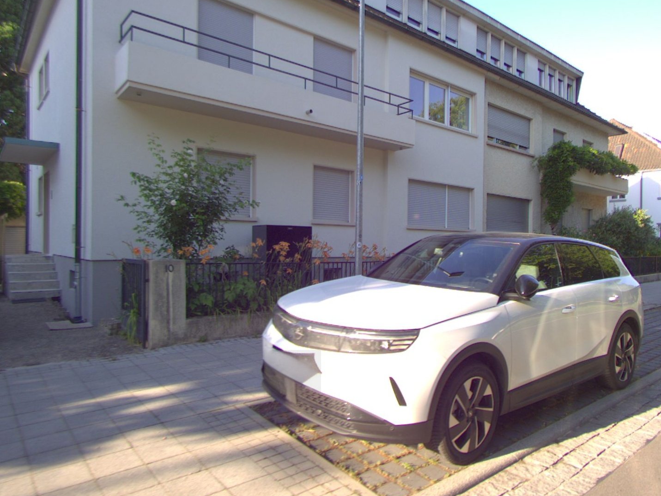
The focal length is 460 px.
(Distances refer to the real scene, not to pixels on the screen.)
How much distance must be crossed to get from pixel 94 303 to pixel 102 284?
33cm

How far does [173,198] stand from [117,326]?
2096 millimetres

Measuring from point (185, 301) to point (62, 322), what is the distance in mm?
2888

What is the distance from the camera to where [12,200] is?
16.8 m

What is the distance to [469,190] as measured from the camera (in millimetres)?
15089

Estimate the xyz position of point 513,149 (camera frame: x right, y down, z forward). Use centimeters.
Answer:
(685, -353, 1681)

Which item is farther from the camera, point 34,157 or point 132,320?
point 34,157

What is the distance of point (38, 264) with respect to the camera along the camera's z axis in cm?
1139

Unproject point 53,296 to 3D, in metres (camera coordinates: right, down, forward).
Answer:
(-6.30, 1.06, 10.74)

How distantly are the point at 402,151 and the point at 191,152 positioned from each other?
6.72 meters

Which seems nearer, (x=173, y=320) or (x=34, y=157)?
(x=173, y=320)

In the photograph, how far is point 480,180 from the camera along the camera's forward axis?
1522cm

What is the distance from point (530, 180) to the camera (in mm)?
17610

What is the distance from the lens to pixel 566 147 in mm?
17056

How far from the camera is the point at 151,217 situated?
776 cm

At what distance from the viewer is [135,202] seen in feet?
27.9

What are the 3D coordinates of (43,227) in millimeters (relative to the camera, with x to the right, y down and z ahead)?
(-8048, -552, 13250)

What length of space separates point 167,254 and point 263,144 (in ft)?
12.7

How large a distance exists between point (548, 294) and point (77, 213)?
8058 millimetres

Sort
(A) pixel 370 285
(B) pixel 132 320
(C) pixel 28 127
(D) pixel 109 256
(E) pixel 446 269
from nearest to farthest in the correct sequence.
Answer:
(A) pixel 370 285 < (E) pixel 446 269 < (B) pixel 132 320 < (D) pixel 109 256 < (C) pixel 28 127

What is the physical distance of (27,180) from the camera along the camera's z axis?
51.6 ft

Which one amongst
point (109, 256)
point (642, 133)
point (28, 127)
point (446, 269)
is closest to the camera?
point (446, 269)

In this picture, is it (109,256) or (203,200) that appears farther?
(109,256)
